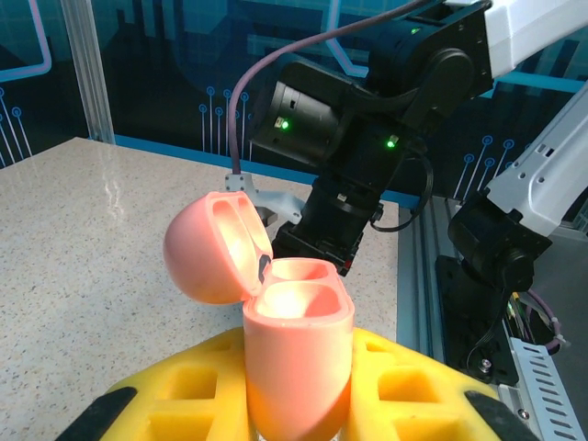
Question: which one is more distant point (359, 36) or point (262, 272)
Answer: point (359, 36)

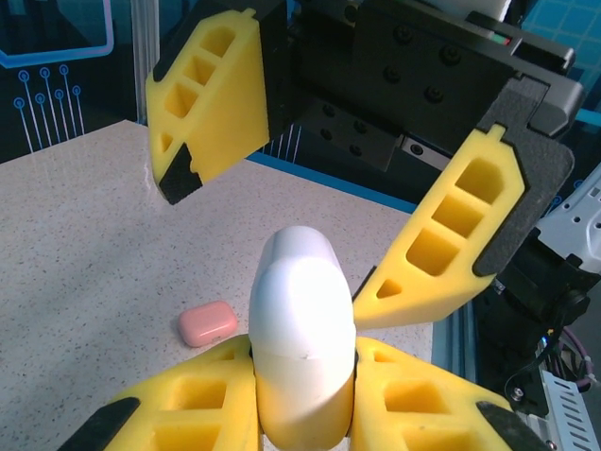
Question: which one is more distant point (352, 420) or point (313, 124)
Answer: point (313, 124)

